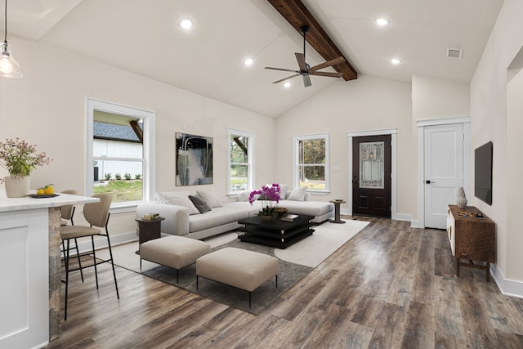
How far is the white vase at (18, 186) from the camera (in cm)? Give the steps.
Edge pixels: (4, 186), (30, 186)
True size ≈ 19.6 cm
Size in the image = 30 - 4 = 26 px
Focal length ≈ 270 px
Depth = focal length · true size / size in the image = 270 · 19.6 / 26 = 203.5 cm
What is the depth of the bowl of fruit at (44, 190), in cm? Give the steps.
Edge pixels: (29, 196), (54, 190)
True size ≈ 21.1 cm
Size in the image = √((54 - 29)² + (196 - 190)²) = 26 px
Depth = focal length · true size / size in the image = 270 · 21.1 / 26 = 219.1 cm
